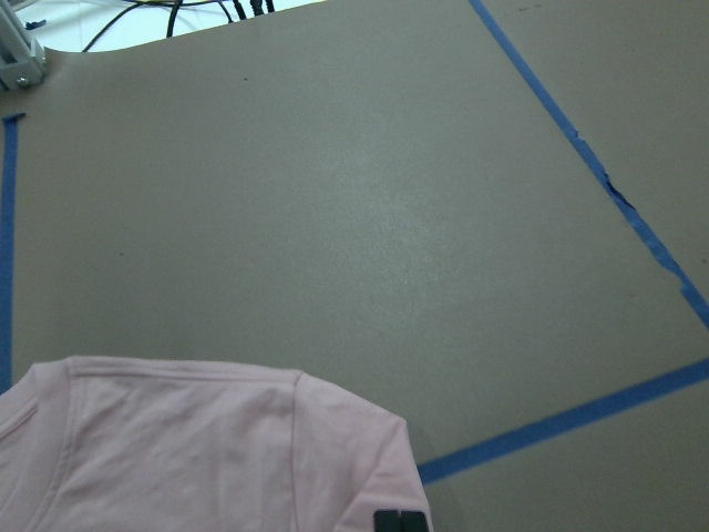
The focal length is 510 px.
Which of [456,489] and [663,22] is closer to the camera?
[456,489]

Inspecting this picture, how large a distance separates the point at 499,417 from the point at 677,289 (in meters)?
0.137

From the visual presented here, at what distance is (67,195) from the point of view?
36.0 centimetres

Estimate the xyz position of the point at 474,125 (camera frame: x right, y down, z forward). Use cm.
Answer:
(8.8, -10.3, 37.9)

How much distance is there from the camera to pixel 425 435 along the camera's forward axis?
26.8 centimetres

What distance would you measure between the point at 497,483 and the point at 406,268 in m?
0.131

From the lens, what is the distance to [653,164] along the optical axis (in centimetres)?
35.4

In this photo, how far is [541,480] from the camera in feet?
0.835

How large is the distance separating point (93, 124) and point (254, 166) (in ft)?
0.453

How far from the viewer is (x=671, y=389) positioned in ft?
0.901

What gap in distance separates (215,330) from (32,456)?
0.367 feet

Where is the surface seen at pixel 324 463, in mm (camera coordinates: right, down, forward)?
(-16, 102, 262)

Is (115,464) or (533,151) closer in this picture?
(115,464)

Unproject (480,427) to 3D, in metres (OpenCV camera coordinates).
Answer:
(0.065, 0.086, 0.269)

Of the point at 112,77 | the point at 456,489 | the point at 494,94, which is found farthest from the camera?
the point at 112,77

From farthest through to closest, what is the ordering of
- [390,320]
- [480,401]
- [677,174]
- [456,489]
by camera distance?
[677,174], [390,320], [480,401], [456,489]

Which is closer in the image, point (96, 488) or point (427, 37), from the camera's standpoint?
point (96, 488)

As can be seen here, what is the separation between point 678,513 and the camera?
24.4 cm

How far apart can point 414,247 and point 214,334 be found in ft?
0.440

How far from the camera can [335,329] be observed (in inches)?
11.83

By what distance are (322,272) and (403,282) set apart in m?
0.051

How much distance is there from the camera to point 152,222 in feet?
1.134

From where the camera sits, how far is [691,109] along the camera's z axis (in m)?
0.379
